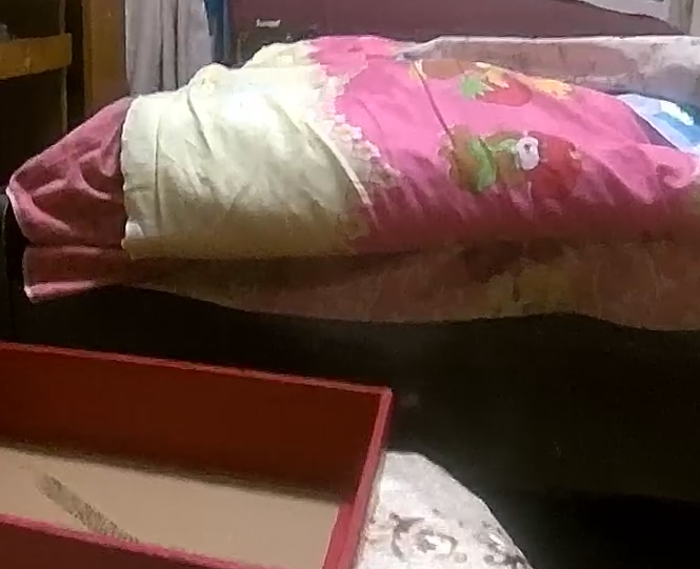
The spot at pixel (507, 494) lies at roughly 66 centimeters from the camera.
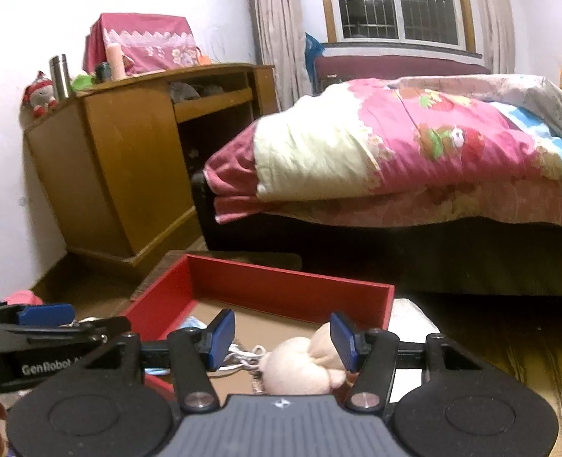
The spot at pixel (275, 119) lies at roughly 46 centimeters from the camera.
